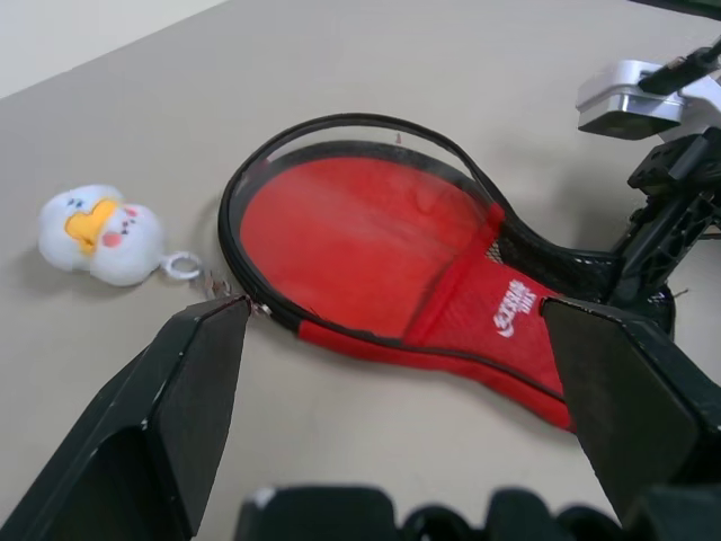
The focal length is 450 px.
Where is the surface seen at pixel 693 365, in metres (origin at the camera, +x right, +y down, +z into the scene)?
(0.051, 0.014, 0.067)

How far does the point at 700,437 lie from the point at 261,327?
20.3cm

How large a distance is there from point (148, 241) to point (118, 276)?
0.02 m

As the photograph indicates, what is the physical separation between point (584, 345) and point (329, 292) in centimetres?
15.7

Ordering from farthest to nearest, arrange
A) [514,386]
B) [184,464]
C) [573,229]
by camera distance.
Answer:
1. [573,229]
2. [514,386]
3. [184,464]

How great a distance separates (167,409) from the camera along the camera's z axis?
6.2cm

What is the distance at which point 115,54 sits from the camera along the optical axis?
0.42 meters

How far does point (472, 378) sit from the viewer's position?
0.712 feet

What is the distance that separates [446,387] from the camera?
0.740 ft

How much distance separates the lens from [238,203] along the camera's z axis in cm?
25.7

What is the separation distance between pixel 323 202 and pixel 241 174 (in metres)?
0.05

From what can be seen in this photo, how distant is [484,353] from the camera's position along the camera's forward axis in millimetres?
215

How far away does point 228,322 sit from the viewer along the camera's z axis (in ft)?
0.29

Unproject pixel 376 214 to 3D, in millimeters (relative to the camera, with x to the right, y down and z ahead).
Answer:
(10, -35, 274)

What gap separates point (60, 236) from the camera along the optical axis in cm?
21.8

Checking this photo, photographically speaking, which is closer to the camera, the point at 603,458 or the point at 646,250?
the point at 603,458

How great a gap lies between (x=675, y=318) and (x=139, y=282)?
311 millimetres

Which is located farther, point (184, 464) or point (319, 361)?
point (319, 361)

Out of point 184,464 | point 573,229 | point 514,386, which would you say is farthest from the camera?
point 573,229

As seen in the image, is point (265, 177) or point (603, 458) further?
point (265, 177)

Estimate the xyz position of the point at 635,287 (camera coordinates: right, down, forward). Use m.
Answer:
(0.147, 0.008, 0.234)

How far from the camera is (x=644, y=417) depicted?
6.8cm

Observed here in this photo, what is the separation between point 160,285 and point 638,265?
0.26m
